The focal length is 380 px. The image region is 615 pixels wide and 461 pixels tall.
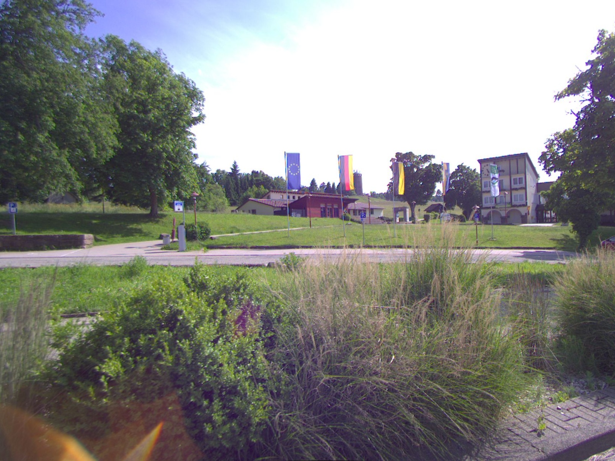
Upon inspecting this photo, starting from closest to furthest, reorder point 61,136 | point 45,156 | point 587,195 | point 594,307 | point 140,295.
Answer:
point 594,307, point 140,295, point 45,156, point 61,136, point 587,195

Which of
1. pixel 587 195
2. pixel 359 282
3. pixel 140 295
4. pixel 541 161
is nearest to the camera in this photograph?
pixel 359 282

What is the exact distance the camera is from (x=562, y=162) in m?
14.1

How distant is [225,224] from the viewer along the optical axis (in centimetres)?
4019

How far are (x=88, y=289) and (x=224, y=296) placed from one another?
2.55 metres

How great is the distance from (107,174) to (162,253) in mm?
15352

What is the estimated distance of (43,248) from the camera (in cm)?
2256

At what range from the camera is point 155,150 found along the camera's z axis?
32.2m

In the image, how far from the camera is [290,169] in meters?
32.8

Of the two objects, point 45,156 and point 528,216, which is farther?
point 528,216

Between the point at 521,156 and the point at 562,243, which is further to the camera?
the point at 521,156

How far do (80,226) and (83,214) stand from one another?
3963 millimetres

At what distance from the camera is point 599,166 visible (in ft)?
44.7

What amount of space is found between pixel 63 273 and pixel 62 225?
23388 mm

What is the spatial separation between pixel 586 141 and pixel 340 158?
22293 millimetres

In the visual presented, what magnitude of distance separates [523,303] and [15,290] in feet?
26.2

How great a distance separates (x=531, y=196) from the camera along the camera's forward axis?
242ft

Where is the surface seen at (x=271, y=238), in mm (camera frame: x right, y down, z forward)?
(-2919, 635, 31268)

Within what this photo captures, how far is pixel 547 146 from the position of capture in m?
13.6

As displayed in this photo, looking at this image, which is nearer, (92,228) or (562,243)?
(92,228)

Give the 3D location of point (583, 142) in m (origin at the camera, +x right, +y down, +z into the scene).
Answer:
(9.67, -2.97, 12.78)

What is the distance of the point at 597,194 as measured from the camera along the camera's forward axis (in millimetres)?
29762

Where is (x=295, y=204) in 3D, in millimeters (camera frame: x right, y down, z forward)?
(-2417, -5044, 77539)
